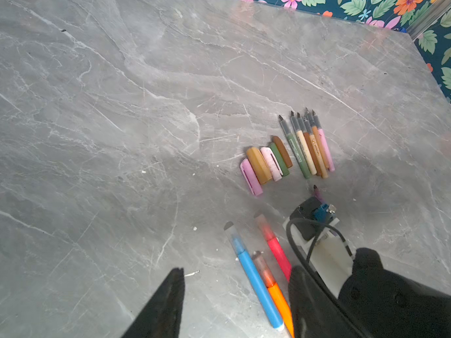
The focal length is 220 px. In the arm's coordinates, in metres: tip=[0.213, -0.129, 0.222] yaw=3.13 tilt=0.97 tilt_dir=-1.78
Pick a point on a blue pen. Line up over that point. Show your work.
Blue pen: pixel (259, 286)
Where the gripper would land: (188, 279)
Offset right in the image ≈ 0.091 m
Offset up in the image ≈ -0.009 m
Image right, in the arm's axes = (cos(yaw), sin(yaw)) = (cos(3.13), sin(3.13)) = (-1.000, 0.012)
Image up, in the arm's axes = (-sin(yaw), cos(yaw)) = (-0.012, -1.000)
Move = offset right * image right + offset up * image up = 0.091 * (-1.000, 0.012) + (-0.009) * (-0.012, -1.000) = (-0.091, 0.010) m
Goal = tip + move = (0.213, -0.129) + (-0.091, 0.010) = (0.122, -0.119) m
Distance to move = sqrt((-0.091)^2 + 0.010^2) = 0.092 m
Lined up already (within 0.02 m)? 0.092 >= 0.02, so no
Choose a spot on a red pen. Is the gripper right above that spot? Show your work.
Red pen: pixel (261, 221)
Where the gripper would land: (188, 279)
Offset right in the image ≈ 0.102 m
Offset up in the image ≈ 0.072 m
Image right, in the arm's axes = (cos(yaw), sin(yaw)) = (cos(3.13), sin(3.13)) = (-1.000, 0.012)
Image up, in the arm's axes = (-sin(yaw), cos(yaw)) = (-0.012, -1.000)
Move = offset right * image right + offset up * image up = 0.102 * (-1.000, 0.012) + 0.072 * (-0.012, -1.000) = (-0.103, -0.071) m
Goal = tip + move = (0.213, -0.129) + (-0.103, -0.071) = (0.110, -0.200) m
Distance to move = sqrt((-0.103)^2 + (-0.071)^2) = 0.125 m
Lined up (within 0.02 m)? 0.125 >= 0.02, so no
